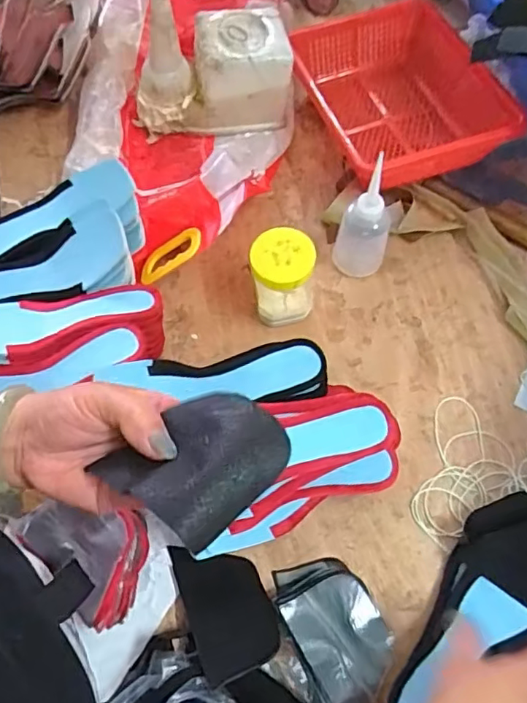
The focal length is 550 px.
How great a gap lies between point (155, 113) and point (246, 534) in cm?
58.8

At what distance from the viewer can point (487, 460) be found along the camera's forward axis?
2.052ft

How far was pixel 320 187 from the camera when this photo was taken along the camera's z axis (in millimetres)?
780

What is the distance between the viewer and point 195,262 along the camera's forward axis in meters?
0.735

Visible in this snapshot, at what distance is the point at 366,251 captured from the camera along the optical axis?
723mm

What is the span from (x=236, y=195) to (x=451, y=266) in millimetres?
295

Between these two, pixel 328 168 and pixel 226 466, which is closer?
pixel 226 466

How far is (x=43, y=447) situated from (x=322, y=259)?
0.494 meters

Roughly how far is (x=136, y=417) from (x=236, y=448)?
0.059 m

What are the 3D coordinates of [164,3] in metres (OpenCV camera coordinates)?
(-0.119, -0.420, 0.659)

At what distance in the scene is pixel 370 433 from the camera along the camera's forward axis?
571mm

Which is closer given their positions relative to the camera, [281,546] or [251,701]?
[251,701]

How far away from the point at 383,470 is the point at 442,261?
295 millimetres

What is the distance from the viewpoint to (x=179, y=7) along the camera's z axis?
2.645ft

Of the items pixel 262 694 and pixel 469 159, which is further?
pixel 469 159

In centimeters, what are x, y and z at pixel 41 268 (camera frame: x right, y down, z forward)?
(-26.5, -10.0, 65.2)

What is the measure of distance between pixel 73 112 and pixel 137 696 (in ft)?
2.554

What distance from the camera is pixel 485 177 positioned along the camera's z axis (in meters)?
0.775

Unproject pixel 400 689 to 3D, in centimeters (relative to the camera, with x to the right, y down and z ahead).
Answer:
(12.2, 30.1, 49.9)

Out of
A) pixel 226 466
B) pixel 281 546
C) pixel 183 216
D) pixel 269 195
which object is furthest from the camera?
pixel 269 195

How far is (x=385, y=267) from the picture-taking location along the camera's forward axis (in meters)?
0.727

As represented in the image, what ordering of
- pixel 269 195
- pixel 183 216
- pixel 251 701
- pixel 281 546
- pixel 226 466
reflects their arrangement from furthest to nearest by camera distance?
pixel 269 195 → pixel 183 216 → pixel 281 546 → pixel 251 701 → pixel 226 466

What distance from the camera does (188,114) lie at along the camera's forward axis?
0.779 m
